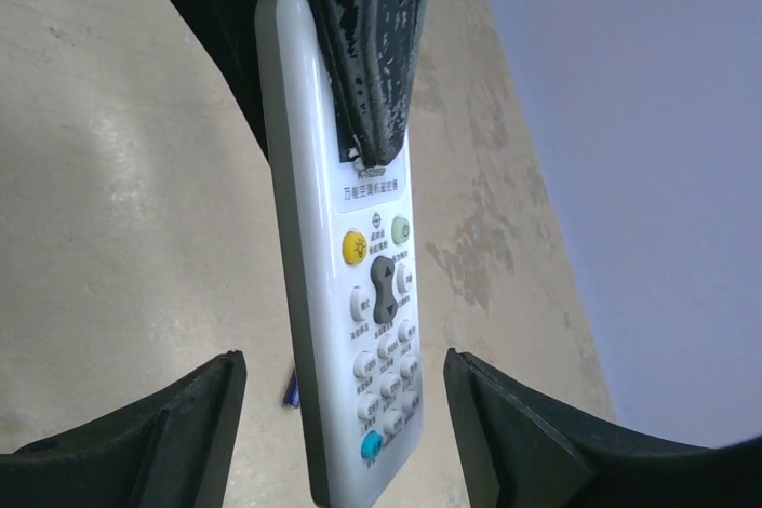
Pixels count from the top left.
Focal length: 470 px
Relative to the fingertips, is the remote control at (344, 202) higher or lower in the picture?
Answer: higher
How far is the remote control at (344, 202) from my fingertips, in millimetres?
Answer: 56
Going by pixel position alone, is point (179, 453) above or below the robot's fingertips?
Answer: below
